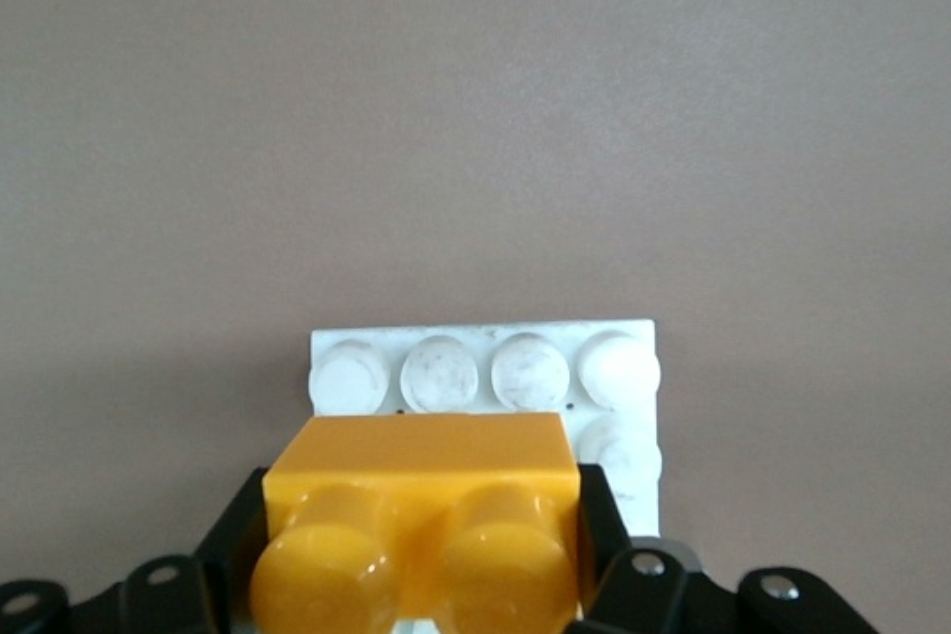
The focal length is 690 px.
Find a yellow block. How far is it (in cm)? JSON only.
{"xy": [414, 515], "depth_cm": 13.3}
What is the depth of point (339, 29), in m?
0.26
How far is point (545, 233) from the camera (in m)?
0.26
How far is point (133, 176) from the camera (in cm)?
25.8
